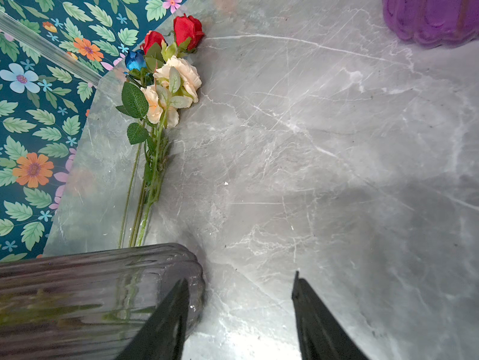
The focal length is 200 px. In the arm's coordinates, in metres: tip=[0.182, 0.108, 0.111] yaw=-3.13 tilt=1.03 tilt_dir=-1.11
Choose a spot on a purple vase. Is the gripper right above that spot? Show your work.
Purple vase: at (436, 23)
Going straight down, the gripper lands at: (308, 279)
Offset right in the picture ≈ 0.132 m
Offset up in the picture ≈ 0.170 m
Picture right, in the arm's axes = (cos(yaw), sin(yaw)) = (cos(-3.13), sin(-3.13)) = (-1.000, -0.012)
Picture up, in the arm's axes = (-sin(yaw), cos(yaw)) = (0.012, -1.000)
Move = offset right × picture right + offset up × picture up = 0.132 × (-1.000, -0.012) + 0.170 × (0.012, -1.000) = (-0.130, -0.172) m
Goal = tip + move = (0.182, 0.108) + (-0.130, -0.172) = (0.052, -0.064) m
Length of the move = √((-0.130)² + (-0.172)²) = 0.216 m
Lined up (within 0.02 m)? 0.216 ≥ 0.02, so no
